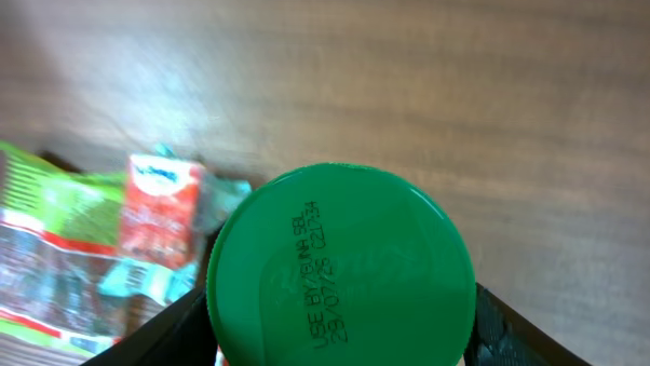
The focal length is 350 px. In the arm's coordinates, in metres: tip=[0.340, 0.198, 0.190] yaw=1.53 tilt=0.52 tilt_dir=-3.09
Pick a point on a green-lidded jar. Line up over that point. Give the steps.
Green-lidded jar: at (341, 280)
Going straight down, the gripper lands at: (341, 299)
Error right in the image ~ 0.001 m
Error up in the image ~ 0.008 m
Image right, in the arm's axes = (cos(yaw), sin(yaw)) = (cos(1.53), sin(1.53)) = (0.041, 0.999)
Image up, in the arm's axes = (-sin(yaw), cos(yaw)) = (-0.999, 0.041)
Move = error right * image right + error up * image up = 0.001 * (0.041, 0.999) + 0.008 * (-0.999, 0.041) = (-0.008, 0.001) m
Target = tip + move = (0.340, 0.198) + (-0.008, 0.001) = (0.332, 0.199) m
Length of the move = sqrt((-0.008)**2 + 0.001**2) = 0.008 m
Lined up to begin with (within 0.02 m)? 0.008 < 0.02, so yes
